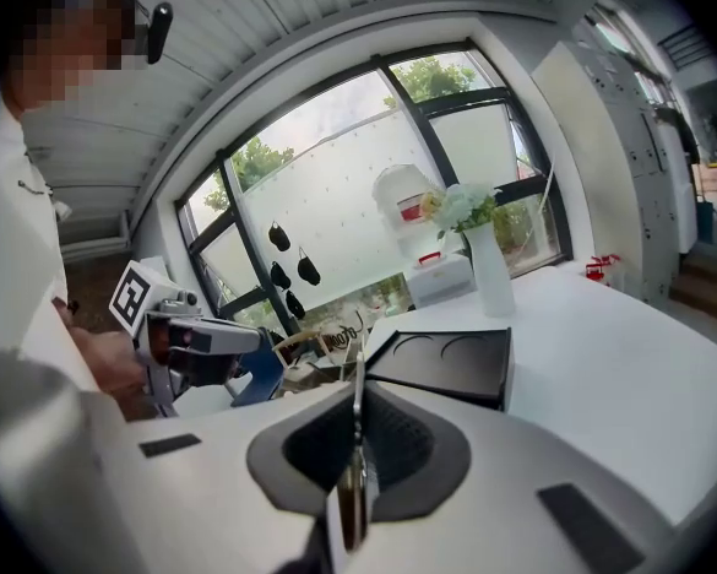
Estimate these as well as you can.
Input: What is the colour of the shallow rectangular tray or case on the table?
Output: The shallow rectangular tray or case is black.
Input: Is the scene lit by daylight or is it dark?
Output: The scene is lit by daylight coming through the large windows.
Input: Tell me how far into the scene pixel <222, 274> sits, measured from the camera. Give it in m.
Output: 1.83m
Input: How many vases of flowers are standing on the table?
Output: There is one vase of flowers on the table.
